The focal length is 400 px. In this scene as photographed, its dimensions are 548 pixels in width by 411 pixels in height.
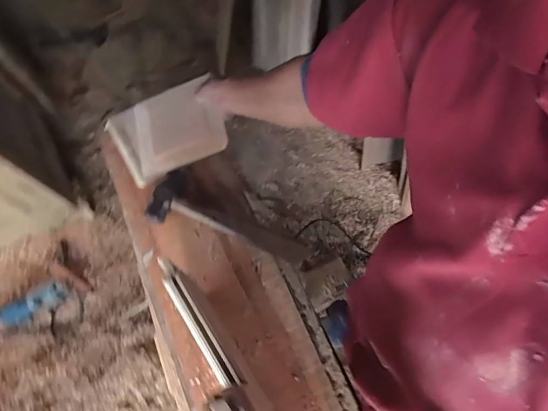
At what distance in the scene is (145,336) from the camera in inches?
45.07

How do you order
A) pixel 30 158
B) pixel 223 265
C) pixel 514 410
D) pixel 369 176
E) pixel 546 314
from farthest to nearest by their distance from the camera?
pixel 369 176
pixel 30 158
pixel 223 265
pixel 514 410
pixel 546 314

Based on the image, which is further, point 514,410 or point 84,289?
point 84,289

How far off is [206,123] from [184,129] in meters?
0.045

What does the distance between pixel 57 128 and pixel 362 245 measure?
4.141 feet

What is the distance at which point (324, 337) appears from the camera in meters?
0.744

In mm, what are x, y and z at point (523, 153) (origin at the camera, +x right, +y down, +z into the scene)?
(131, -27, 211)

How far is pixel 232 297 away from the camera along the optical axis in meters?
0.717

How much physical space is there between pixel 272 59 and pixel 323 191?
687 mm

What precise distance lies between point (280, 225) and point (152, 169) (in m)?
0.733

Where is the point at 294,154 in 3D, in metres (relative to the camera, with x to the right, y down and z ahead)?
(0.078, -0.192, 1.507)

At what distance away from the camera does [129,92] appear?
5.760 feet

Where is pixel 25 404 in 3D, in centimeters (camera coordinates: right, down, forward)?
(-67.1, 53.9, 108.3)

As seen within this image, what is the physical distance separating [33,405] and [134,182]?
754 millimetres

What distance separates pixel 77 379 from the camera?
1108 millimetres

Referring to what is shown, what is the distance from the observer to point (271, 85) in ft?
1.820

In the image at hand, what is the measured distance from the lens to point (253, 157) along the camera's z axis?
147.5 centimetres

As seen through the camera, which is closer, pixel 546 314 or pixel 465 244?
pixel 546 314

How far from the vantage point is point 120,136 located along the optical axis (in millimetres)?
825

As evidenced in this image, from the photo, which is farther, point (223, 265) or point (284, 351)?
point (223, 265)

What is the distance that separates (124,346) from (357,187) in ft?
3.069

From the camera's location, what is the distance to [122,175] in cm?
80.5

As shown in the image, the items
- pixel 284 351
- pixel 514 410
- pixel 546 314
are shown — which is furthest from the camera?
pixel 284 351
